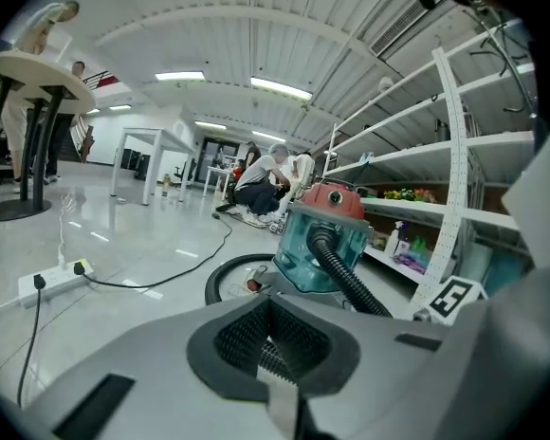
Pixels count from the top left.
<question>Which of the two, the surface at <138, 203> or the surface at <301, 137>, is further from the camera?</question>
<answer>The surface at <301, 137>.</answer>
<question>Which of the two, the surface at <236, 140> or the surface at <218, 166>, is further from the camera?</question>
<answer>The surface at <236, 140>.</answer>
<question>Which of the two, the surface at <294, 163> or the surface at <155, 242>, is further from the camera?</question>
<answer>The surface at <294, 163>.</answer>
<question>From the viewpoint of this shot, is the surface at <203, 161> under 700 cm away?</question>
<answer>Yep.</answer>
